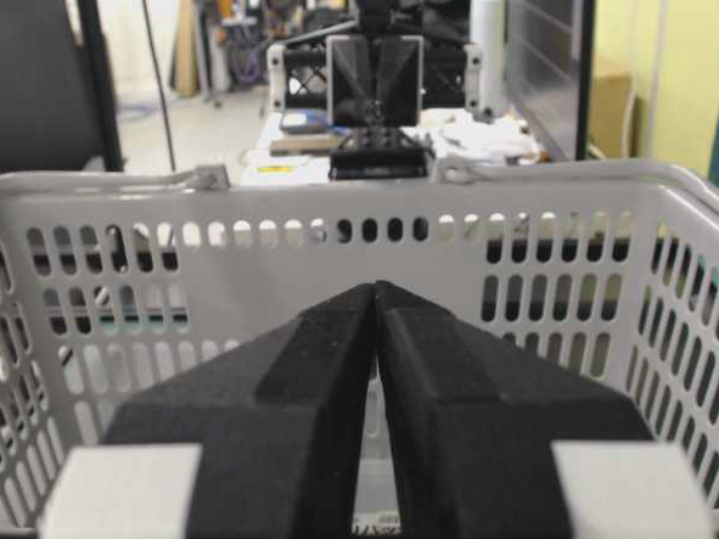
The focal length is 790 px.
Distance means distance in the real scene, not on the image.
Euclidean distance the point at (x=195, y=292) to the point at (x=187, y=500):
42.5 centimetres
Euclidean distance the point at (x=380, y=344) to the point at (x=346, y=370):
3.5 centimetres
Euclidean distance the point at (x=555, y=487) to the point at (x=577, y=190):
41.2 centimetres
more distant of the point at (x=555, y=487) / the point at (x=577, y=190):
The point at (x=577, y=190)
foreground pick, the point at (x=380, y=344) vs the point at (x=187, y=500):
The point at (x=187, y=500)
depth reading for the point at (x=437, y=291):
49.5 centimetres
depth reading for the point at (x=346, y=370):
10.8 centimetres
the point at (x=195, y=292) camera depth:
49.1 centimetres
